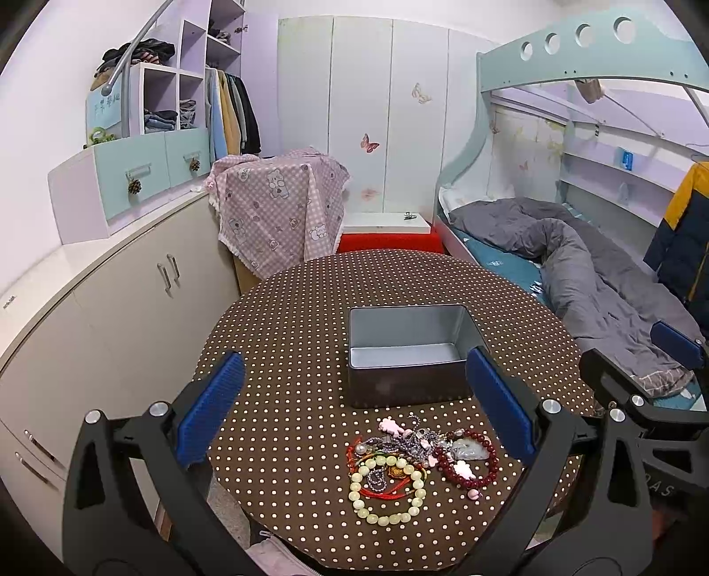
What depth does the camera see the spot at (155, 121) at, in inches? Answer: 26.8
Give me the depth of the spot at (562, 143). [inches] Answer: 61.0
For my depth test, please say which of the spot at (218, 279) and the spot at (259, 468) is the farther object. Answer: spot at (218, 279)
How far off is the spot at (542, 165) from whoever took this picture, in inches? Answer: 65.3
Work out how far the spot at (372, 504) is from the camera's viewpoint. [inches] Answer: 6.7
